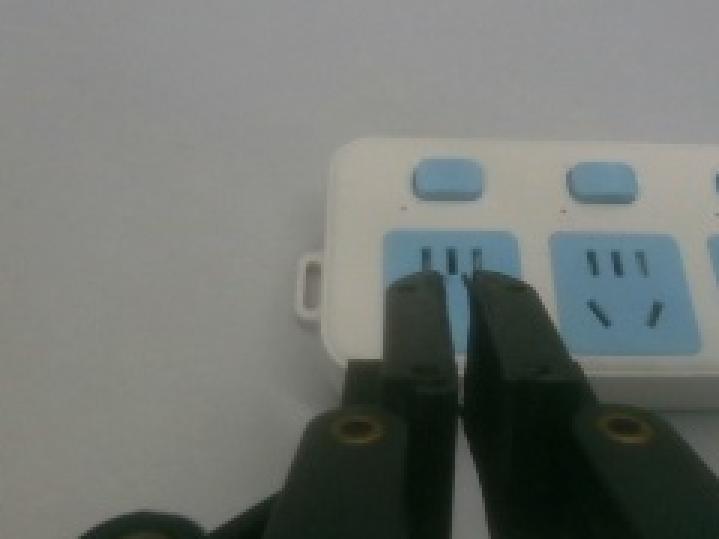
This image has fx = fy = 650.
(1) depth from camera for the power strip seen at <645, 273>
Answer in centimetres.
Solution: about 16 cm
(2) Find which of the surface at <214, 187> and the surface at <513, 285> lies farther from the camera.
Solution: the surface at <214, 187>
(3) From where this photo was taken, how far away is the surface at <148, 7>? Answer in centimetres.
Solution: about 25 cm
